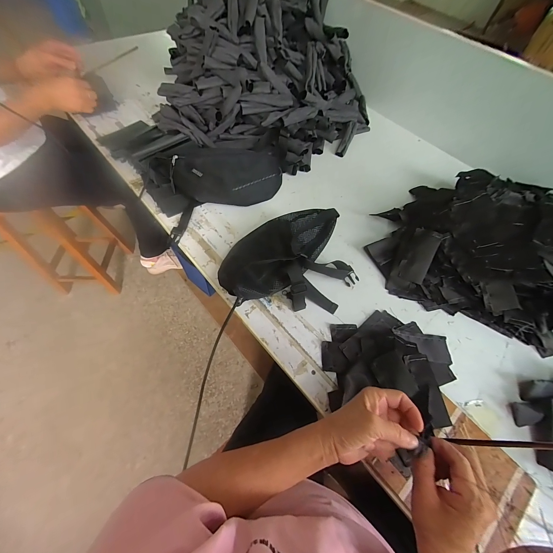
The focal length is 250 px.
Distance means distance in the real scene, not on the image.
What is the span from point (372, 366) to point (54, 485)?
1.30m

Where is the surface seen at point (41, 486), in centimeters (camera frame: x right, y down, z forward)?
(-88.4, 79.2, 94.5)

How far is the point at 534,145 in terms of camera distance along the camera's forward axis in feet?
2.02

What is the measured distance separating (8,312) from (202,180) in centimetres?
137.0

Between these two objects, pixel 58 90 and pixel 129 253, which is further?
pixel 129 253

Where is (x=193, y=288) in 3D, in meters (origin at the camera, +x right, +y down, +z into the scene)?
(-0.381, 0.055, 1.151)

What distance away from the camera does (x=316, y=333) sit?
0.49 m

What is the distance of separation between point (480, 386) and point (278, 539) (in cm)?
44.5

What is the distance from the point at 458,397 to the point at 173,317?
115.3 centimetres

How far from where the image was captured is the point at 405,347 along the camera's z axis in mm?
461

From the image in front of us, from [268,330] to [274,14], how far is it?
0.89 metres

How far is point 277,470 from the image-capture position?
0.28 m

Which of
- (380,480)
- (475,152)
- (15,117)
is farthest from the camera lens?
(475,152)

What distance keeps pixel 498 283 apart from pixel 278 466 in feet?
1.67

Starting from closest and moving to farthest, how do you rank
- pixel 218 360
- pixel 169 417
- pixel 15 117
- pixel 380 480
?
1. pixel 380 480
2. pixel 15 117
3. pixel 169 417
4. pixel 218 360

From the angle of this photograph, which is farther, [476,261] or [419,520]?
[476,261]

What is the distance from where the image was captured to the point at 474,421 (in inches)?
16.90

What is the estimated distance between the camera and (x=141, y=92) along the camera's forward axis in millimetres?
866

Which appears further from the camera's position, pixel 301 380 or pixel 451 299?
pixel 451 299

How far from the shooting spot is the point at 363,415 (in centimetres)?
27.7

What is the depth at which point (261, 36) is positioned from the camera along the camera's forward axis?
0.71 meters

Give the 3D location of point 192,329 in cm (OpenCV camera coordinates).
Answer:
(-41.0, 26.1, 122.8)

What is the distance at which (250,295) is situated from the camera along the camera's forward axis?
1.512ft
